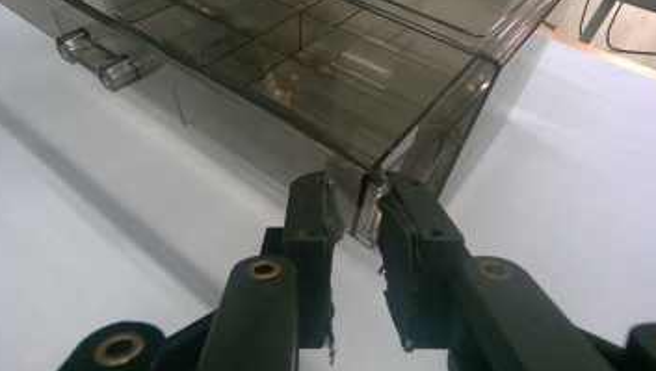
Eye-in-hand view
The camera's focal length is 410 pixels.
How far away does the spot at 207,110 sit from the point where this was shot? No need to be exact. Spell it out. Thirteen centimetres
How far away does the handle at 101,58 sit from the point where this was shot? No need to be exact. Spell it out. Sixteen centimetres
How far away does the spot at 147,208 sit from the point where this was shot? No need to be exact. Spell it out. Twenty centimetres
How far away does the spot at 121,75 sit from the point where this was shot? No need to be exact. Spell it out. Fourteen centimetres
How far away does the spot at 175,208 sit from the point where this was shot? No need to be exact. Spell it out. Twenty-one centimetres
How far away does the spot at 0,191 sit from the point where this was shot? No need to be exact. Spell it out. Twenty centimetres
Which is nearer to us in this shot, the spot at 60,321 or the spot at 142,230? The spot at 60,321
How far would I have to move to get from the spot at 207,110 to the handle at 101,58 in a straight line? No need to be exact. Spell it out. Six centimetres
